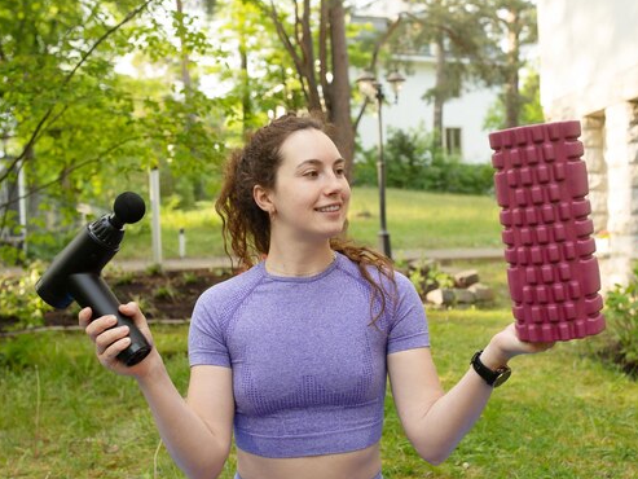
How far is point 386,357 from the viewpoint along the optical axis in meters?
2.13

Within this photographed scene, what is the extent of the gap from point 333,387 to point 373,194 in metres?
23.3

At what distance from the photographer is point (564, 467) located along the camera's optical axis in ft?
13.0

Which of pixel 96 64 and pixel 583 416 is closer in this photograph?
pixel 583 416

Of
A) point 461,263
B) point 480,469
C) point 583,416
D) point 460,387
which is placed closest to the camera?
point 460,387

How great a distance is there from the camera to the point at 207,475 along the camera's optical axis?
2.00m

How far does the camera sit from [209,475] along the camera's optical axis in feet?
6.59

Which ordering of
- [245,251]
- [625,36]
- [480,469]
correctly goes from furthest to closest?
[625,36] → [480,469] → [245,251]

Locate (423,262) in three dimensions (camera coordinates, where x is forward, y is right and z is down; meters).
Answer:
(11.14, 1.35, 0.29)

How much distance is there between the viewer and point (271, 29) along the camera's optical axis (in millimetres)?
11664

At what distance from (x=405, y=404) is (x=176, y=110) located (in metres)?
4.89

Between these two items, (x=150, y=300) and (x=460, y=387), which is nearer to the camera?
(x=460, y=387)

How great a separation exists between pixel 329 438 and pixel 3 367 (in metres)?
4.86

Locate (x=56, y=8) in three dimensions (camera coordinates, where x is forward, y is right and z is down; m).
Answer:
(7.22, -2.19, -1.93)

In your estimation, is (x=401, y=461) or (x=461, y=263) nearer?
(x=401, y=461)

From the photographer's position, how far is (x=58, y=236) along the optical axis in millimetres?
16467

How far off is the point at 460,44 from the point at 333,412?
23423 mm

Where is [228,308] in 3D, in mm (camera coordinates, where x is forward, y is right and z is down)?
(2115, -222, 170)

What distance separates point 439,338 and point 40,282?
5975 millimetres

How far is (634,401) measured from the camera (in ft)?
16.9

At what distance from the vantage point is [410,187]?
28.4m

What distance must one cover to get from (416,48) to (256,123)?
1889 centimetres

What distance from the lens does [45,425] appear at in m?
5.03
